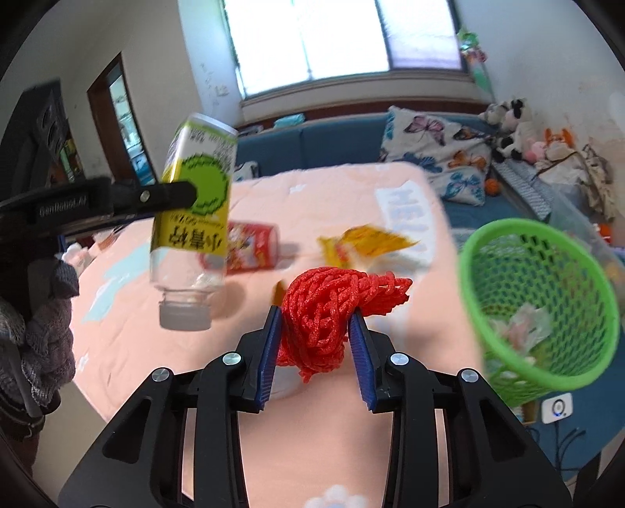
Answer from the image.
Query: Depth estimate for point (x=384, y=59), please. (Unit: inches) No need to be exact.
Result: 57 in
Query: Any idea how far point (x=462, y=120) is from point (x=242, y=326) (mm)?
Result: 1396 mm
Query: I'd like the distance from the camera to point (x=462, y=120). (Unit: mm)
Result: 981 mm
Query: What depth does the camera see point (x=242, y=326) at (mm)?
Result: 255 mm
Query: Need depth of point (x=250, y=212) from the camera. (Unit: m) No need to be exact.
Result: 0.49 m
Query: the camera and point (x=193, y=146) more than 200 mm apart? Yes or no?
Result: no
